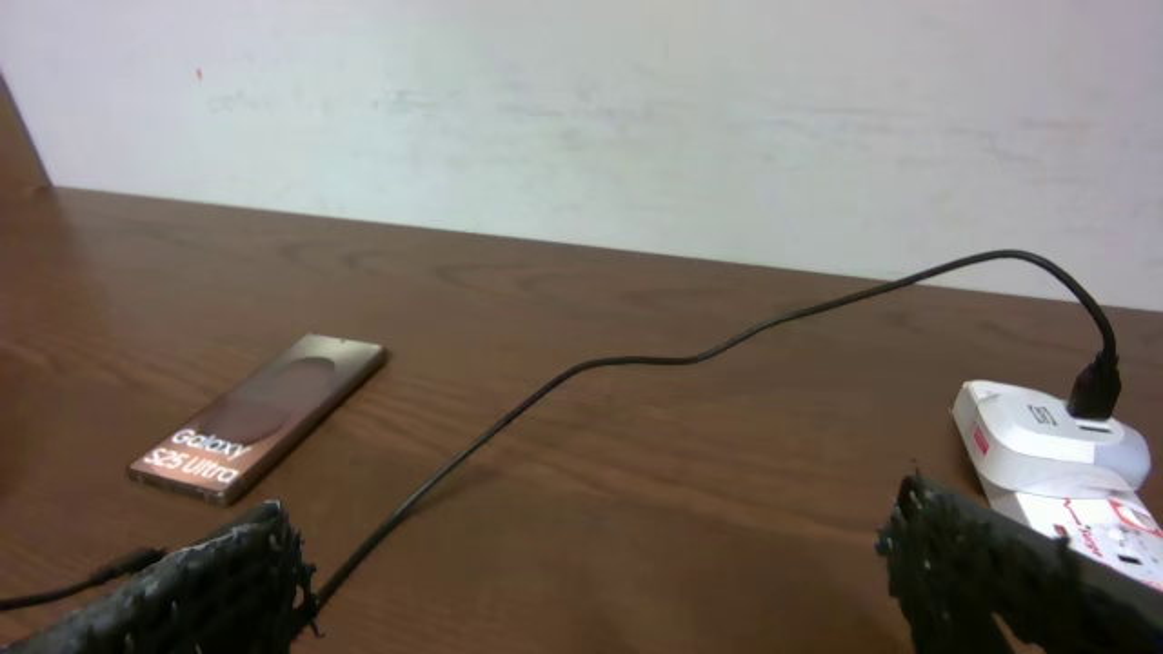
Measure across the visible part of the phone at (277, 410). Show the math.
True size ≈ 15.6 cm
Edges: (173, 490), (365, 344)
Size in pixels = sqrt((365 - 173)^2 + (490 - 344)^2) = 241 px
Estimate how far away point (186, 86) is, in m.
0.69
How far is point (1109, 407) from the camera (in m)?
0.29
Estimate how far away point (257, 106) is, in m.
0.68
